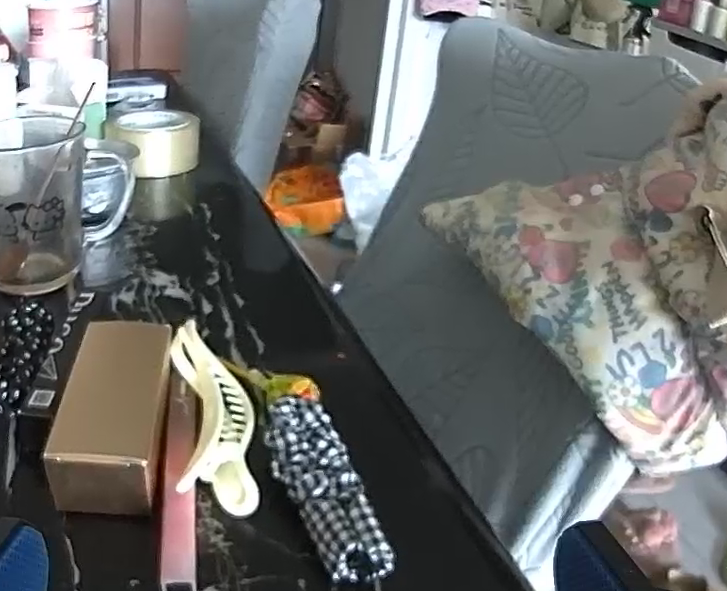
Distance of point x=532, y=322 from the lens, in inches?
Its depth is about 15.1 inches.
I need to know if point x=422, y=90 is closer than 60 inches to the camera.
no
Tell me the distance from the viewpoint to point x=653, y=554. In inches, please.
About 43.9 inches.
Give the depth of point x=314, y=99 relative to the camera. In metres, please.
Somewhere near 2.595 metres.
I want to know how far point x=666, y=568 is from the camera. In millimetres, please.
It's about 1081 millimetres away.
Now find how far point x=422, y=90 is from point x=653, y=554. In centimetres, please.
My estimate is 169.0 centimetres.
